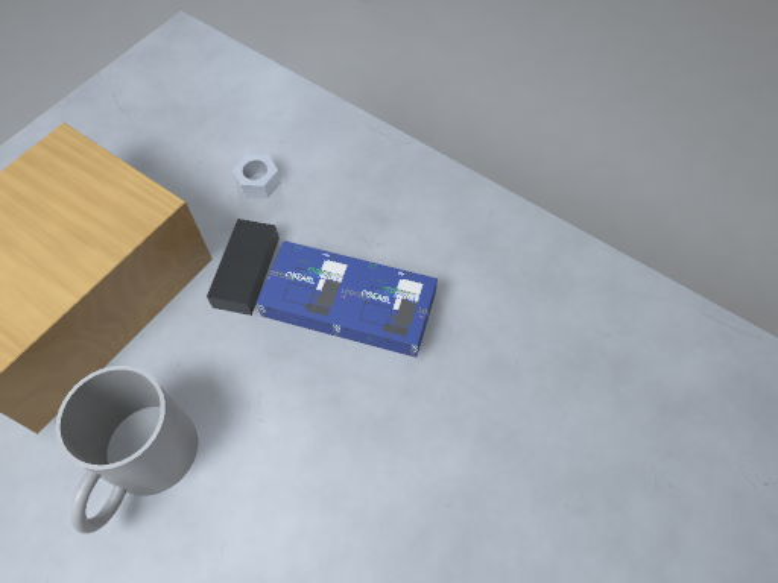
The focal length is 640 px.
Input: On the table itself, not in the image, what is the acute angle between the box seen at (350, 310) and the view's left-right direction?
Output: 16 deg.
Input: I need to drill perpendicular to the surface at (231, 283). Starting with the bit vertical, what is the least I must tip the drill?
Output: 0 deg.
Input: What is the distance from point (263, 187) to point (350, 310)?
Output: 16.3 centimeters.
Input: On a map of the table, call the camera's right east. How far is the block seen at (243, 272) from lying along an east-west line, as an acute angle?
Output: 78 deg.
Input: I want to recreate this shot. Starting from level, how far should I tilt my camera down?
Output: 61 deg.
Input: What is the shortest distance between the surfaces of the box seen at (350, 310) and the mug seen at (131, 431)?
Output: 10.3 centimeters.
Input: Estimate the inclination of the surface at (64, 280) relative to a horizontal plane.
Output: 0 deg.
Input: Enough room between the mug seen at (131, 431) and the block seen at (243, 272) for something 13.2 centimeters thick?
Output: No.
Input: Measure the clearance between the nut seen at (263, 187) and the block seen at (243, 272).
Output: 3.9 centimeters.
